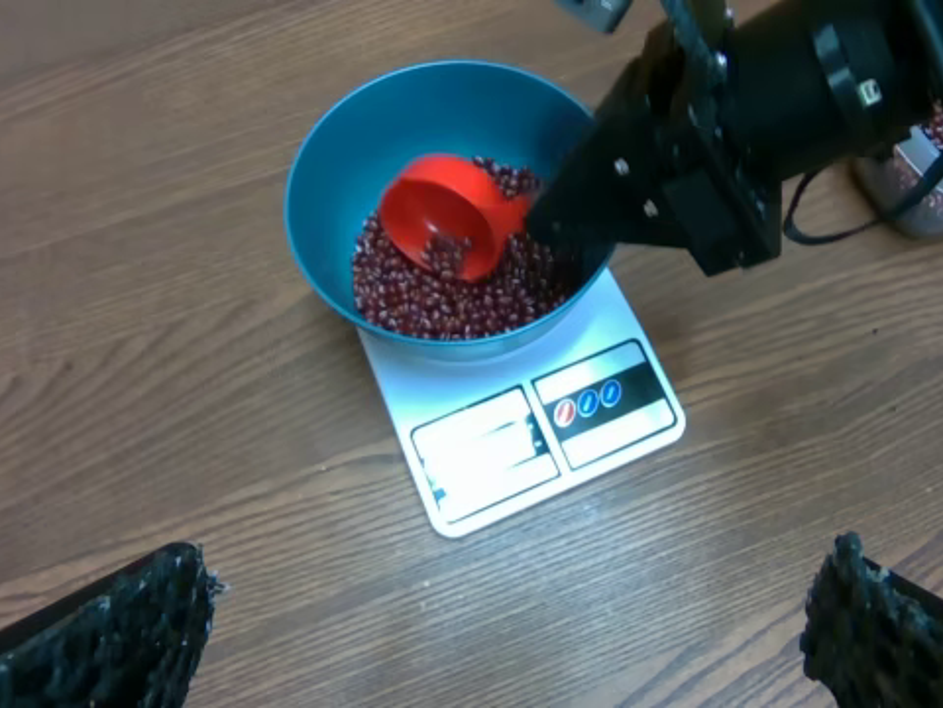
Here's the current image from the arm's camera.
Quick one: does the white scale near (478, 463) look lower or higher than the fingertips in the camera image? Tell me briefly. The white scale near (478, 463) is higher in the camera image.
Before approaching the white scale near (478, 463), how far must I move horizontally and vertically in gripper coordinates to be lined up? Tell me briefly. Move the gripper 23mm to the left and 133mm down.
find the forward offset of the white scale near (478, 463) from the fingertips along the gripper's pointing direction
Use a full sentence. The along-axis distance from the fingertips to the white scale near (478, 463) works out to 216mm.
